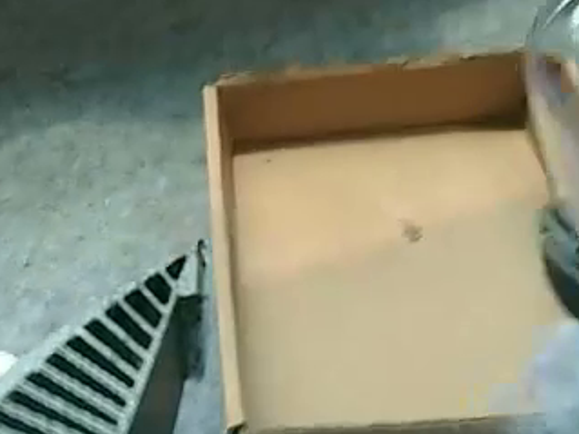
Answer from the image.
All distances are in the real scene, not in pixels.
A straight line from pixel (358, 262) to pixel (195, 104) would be 11.7cm long.
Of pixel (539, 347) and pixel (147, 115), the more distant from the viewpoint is pixel (147, 115).
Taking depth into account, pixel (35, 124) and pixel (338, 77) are 15.1cm apart.
